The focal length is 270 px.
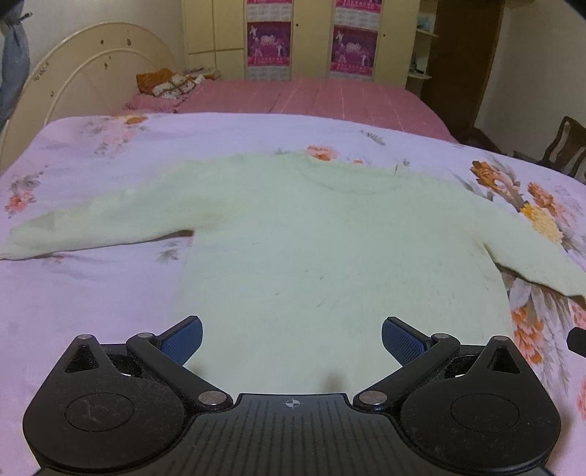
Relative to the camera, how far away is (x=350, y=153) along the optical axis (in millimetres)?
441

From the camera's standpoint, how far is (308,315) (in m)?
0.24

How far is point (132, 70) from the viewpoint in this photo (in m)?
1.26

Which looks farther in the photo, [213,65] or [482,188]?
[213,65]

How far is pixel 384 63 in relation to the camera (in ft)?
6.49

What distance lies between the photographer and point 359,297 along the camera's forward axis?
0.842 ft

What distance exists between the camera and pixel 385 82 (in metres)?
2.13

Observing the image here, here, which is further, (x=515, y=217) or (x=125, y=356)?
(x=515, y=217)

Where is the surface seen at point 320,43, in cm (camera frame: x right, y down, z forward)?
(24.3, -185.9, 189.7)

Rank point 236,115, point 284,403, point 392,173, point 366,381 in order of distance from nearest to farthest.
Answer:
point 284,403
point 366,381
point 392,173
point 236,115

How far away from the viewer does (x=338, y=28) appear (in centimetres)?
176.9

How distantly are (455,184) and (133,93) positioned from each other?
1.90m

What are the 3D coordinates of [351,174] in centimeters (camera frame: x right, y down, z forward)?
(8.7, -11.8, 39.1)

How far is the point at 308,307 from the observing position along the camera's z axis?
0.25 meters

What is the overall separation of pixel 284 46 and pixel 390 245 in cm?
247.0

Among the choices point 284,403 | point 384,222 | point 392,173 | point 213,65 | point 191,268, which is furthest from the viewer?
point 213,65

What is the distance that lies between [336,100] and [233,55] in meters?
1.40

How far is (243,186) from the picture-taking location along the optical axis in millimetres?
355

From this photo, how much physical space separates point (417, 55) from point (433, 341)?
3227 millimetres

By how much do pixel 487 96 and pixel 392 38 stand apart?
1632mm

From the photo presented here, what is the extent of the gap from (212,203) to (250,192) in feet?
0.17

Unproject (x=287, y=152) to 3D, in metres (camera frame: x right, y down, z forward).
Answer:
(-0.008, -0.164, 0.427)

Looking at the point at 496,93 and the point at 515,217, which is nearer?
the point at 515,217
